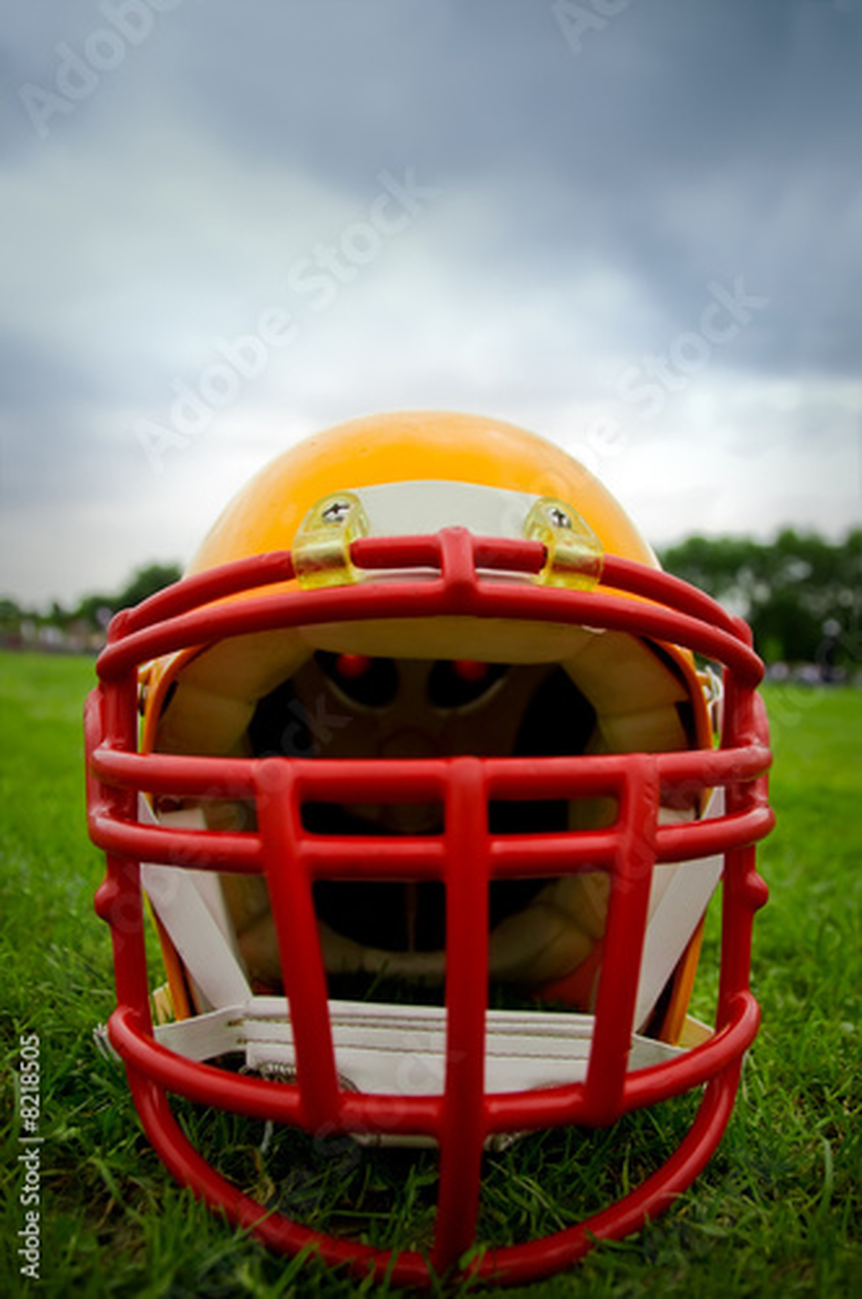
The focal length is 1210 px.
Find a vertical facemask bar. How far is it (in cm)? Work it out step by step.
Position in the image: (466, 1014)
Edges: (445, 1269), (471, 759)
Span in pixels = √((471 − 445)² + (1269 − 759)²) = 511 px
Actual span ≈ 14.6 cm
Distance from the camera = focal length × actual span ÷ span in pixels = 1210 × 14.6 ÷ 511 = 34.6 cm
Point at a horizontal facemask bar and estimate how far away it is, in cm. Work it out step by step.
Position in the image: (427, 601)
Edges: (115, 622), (738, 622)
Span in pixels = 738 − 115 = 623 px
Actual span ≈ 19.8 cm
Distance from the camera = focal length × actual span ÷ span in pixels = 1210 × 19.8 ÷ 623 = 38.5 cm
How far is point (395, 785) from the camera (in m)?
0.35
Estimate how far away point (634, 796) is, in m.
0.36
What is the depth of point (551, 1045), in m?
0.42
